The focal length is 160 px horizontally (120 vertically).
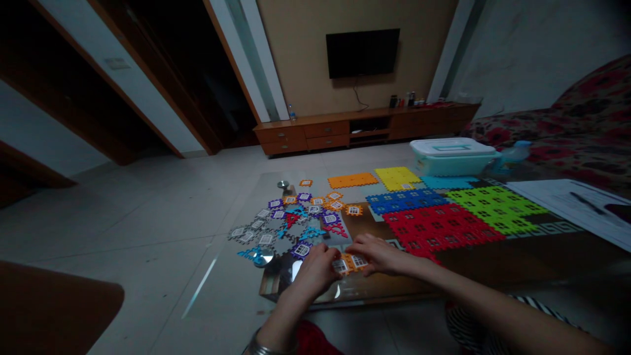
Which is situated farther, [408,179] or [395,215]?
[408,179]

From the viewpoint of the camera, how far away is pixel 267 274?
420mm

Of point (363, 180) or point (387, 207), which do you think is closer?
point (387, 207)

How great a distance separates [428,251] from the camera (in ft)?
1.195

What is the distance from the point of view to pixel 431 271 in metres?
0.253

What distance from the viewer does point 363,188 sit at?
608 millimetres

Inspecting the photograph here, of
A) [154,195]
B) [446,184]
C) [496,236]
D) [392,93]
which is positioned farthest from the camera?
[392,93]

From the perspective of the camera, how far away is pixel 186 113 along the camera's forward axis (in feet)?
6.204

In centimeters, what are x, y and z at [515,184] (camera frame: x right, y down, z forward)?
(70.8, 4.7, 57.3)

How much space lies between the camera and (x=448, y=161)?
58.0cm

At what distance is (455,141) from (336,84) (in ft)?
5.425

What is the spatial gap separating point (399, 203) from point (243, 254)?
1.623ft

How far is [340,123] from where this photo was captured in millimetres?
1721

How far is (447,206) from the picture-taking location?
0.486 metres

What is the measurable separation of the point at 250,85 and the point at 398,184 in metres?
1.926

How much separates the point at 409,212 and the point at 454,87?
8.329 feet

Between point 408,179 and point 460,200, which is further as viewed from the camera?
point 408,179

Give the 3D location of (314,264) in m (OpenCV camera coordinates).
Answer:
(-0.017, 0.220, 0.290)

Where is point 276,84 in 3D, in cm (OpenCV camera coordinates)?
(-49.4, -124.9, 162.9)

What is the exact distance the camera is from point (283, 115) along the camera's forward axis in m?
1.883

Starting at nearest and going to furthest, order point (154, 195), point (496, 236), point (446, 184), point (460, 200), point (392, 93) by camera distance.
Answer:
point (496, 236) → point (460, 200) → point (446, 184) → point (154, 195) → point (392, 93)

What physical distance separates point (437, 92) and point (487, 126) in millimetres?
1413

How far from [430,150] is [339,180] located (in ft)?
1.284
